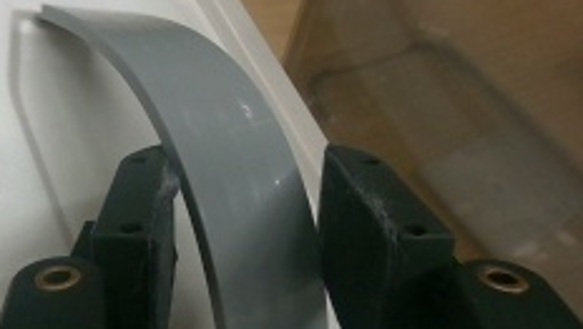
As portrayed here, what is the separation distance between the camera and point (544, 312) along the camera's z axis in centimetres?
7.2

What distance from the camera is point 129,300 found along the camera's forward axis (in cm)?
7.4

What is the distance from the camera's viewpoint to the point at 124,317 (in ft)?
0.243

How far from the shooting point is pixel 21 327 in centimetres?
5.7

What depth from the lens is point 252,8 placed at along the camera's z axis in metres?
0.278

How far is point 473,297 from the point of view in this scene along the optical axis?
74 millimetres

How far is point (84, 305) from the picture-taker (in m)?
0.063

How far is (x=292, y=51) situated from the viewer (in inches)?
10.83

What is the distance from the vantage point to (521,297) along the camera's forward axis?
0.075 meters
